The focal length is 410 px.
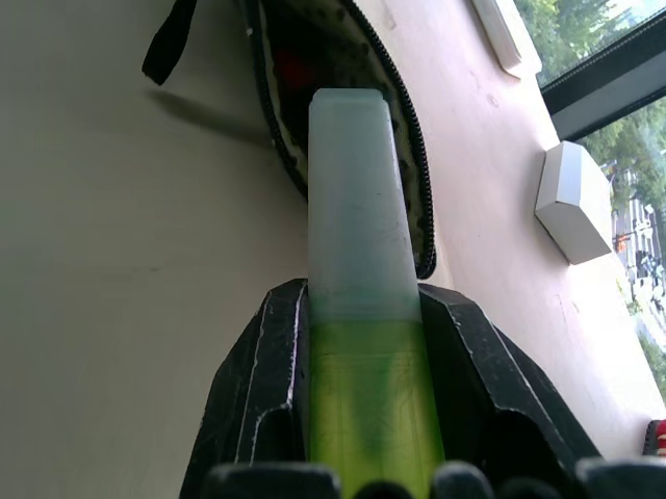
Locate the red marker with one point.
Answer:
(292, 69)

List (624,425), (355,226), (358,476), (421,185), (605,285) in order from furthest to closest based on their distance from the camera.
(605,285) → (624,425) → (421,185) → (355,226) → (358,476)

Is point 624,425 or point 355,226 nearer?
point 355,226

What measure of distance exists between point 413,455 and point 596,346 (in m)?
0.43

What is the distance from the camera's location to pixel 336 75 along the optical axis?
0.551ft

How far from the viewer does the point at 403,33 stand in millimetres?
379

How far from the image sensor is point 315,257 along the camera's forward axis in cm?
9.3

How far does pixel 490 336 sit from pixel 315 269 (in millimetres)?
39

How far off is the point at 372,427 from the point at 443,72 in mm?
416

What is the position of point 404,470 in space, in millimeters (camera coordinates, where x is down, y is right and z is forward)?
(38, 13, 69)

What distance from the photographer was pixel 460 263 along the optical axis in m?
0.29

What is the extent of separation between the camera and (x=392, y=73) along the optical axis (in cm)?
15.7

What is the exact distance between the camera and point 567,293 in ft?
1.34

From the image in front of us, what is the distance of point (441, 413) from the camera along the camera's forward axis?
74 mm

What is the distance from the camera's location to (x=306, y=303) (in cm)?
8.6

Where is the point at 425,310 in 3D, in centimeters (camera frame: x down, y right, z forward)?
(1.3, 2.0, 8.6)

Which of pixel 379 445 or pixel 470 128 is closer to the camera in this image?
pixel 379 445
